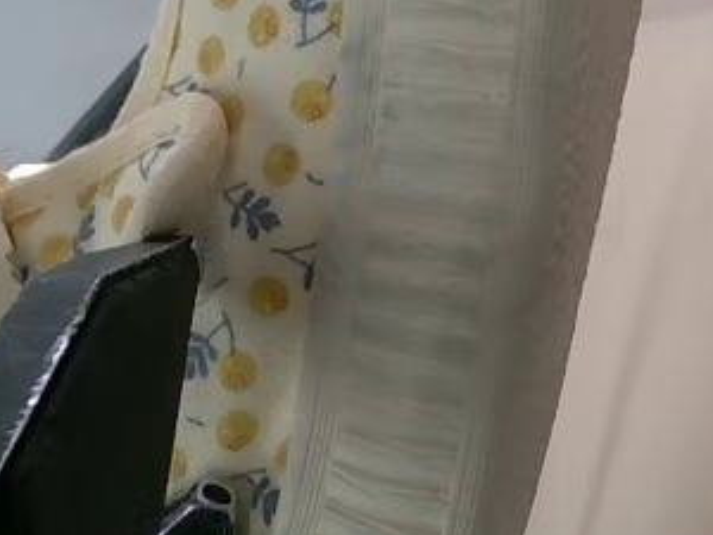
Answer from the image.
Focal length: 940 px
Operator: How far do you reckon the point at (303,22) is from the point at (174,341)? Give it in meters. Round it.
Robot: Looks like 0.04 m.
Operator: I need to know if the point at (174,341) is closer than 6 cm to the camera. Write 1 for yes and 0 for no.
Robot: 0
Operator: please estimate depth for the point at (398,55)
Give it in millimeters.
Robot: 103 mm.
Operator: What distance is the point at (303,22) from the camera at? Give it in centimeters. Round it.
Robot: Looks like 12 cm.
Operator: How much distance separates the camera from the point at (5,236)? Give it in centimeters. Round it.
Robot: I'd estimate 15 cm.
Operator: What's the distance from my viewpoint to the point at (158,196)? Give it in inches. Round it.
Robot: Depth: 5 in.
